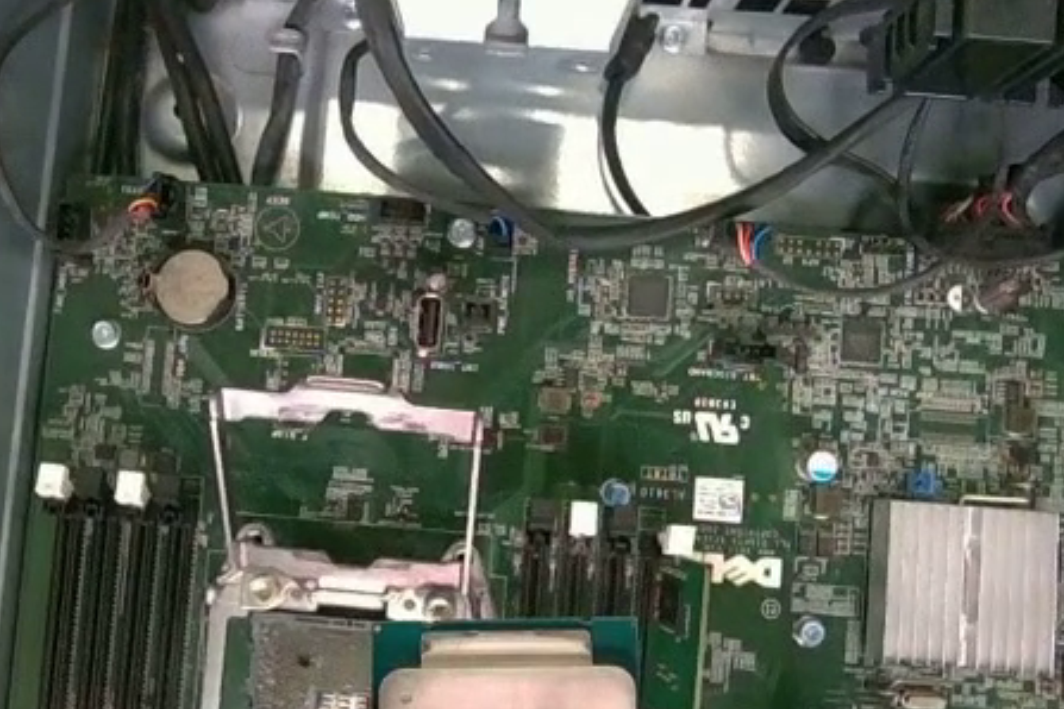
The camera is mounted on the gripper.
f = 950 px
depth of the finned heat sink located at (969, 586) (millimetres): 239
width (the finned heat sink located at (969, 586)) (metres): 0.046
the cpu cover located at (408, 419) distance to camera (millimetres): 248
